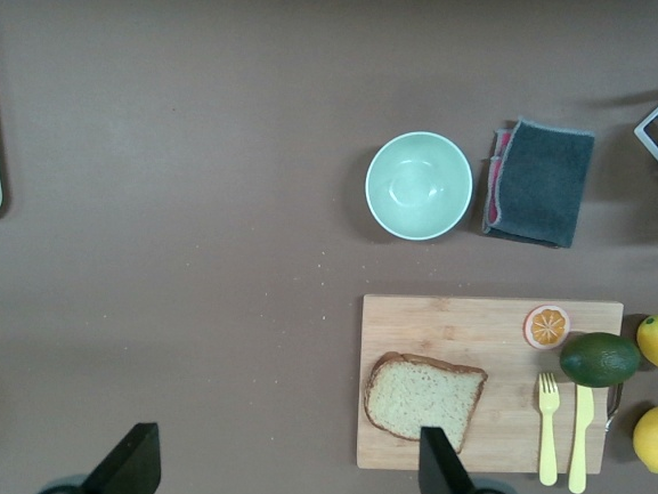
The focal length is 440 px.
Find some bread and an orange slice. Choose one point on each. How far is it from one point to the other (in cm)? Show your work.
Bread: at (413, 393), depth ≈ 55.5 cm
Orange slice: at (546, 325), depth ≈ 55.2 cm
Offset in the image plane ≈ 18.8 cm
Depth offset = 55.5 - 55.2 = 0.3 cm
Total distance = √(offset in the image plane² + depth offset²) = √(18.8² + 0.3²) = 18.8 cm
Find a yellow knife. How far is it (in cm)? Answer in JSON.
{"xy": [585, 396], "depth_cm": 56.7}
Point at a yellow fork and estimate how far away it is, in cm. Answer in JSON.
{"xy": [546, 382], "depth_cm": 56.2}
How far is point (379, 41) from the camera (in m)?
0.520
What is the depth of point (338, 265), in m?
0.565
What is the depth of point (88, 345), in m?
0.588
